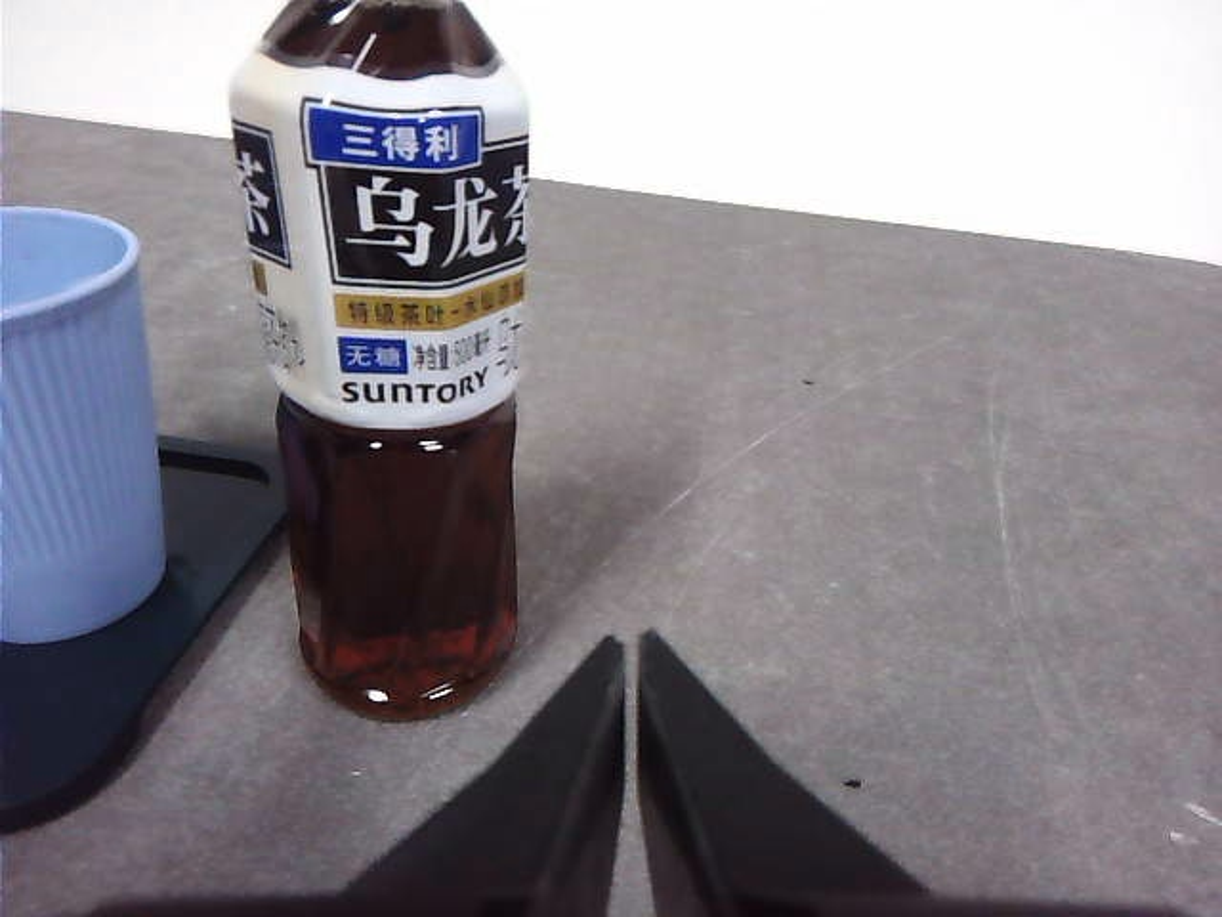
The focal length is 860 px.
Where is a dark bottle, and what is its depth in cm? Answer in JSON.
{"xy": [379, 109], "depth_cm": 15.9}
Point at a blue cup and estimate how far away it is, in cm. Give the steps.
Location: (83, 539)
Opposite edges: (83, 214), (83, 633)
Size in pixels = 633 − 214 = 419 px
Physical size ≈ 12.2 cm
Distance = focal length × physical size / size in pixels = 860 × 12.2 / 419 = 25.0 cm
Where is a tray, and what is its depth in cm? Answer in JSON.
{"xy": [73, 696], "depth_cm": 23.9}
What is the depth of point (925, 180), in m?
0.66
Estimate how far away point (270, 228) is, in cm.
17.7
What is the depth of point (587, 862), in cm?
8.9
